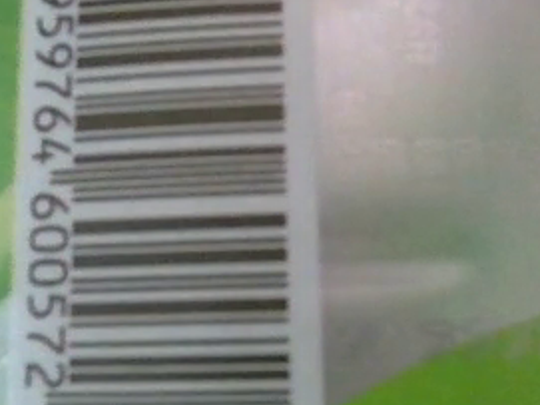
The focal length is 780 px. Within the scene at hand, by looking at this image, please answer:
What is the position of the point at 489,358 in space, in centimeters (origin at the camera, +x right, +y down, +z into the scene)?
(1.4, 1.0, 4.9)

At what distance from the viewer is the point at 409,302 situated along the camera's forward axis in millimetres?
49

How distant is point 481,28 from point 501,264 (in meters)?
0.02

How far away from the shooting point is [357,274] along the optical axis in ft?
0.16

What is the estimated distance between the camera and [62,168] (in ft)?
0.17

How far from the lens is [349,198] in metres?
0.05

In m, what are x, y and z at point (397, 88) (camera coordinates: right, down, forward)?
(0.008, -0.008, 0.052)

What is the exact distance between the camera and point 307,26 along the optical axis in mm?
53

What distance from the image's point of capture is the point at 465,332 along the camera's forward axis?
0.161 ft

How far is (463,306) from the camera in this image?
0.05 metres

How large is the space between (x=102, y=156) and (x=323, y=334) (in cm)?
1.8

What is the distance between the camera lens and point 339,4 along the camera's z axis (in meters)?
0.05

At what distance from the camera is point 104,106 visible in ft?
0.17

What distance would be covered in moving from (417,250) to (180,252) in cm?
1.5

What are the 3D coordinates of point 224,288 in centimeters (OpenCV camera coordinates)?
(-0.3, 0.5, 4.9)
